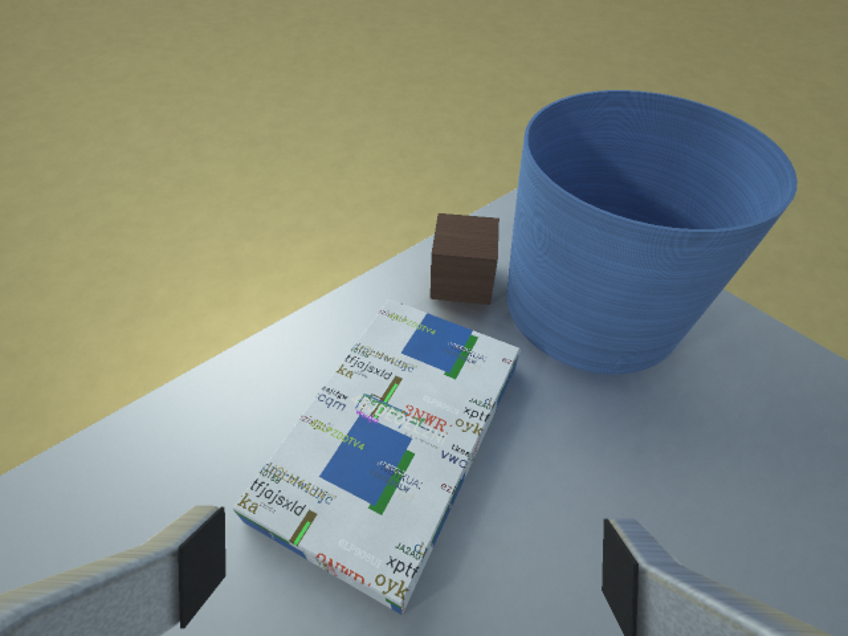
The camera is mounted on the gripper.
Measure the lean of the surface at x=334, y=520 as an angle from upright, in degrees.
90
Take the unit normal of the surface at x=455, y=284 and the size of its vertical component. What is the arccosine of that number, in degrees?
90
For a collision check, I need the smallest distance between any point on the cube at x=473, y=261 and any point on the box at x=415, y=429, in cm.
2.8
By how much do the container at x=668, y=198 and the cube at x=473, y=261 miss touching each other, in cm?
0.8
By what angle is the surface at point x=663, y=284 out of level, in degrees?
87
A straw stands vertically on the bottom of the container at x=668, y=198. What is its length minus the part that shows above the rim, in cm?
11.2
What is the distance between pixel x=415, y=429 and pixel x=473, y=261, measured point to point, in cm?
11.4
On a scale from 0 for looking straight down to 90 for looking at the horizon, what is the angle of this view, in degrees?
41
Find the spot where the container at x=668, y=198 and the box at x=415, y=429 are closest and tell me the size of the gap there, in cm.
2.0
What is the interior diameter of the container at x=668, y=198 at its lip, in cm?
12.7
